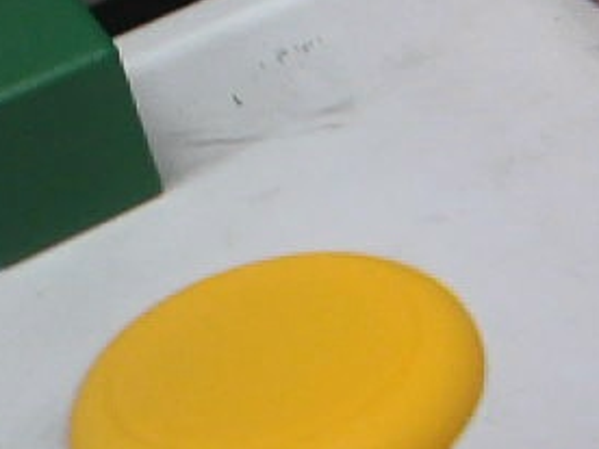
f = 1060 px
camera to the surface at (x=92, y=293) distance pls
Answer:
26.8 cm
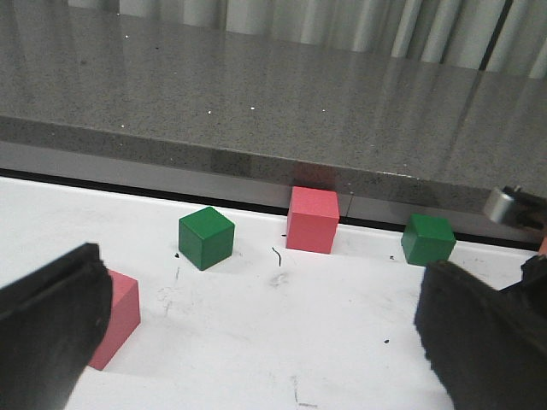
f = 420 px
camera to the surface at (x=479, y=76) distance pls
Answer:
103.1 cm
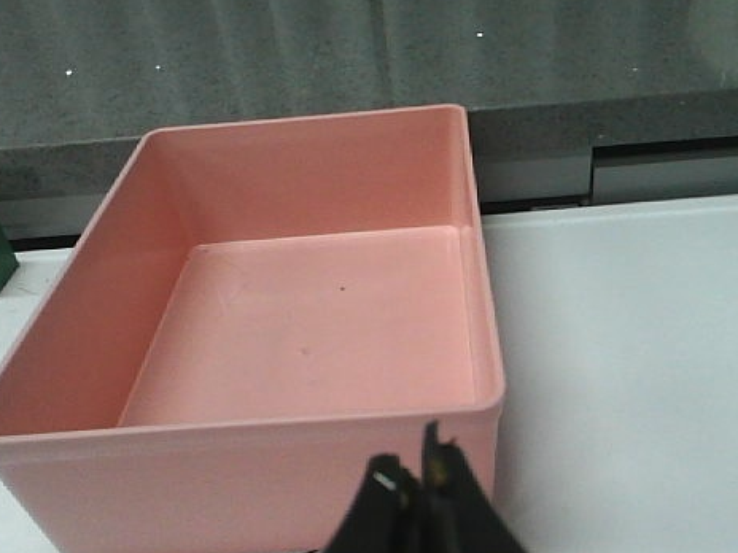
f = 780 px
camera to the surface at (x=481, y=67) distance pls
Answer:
65.4 cm
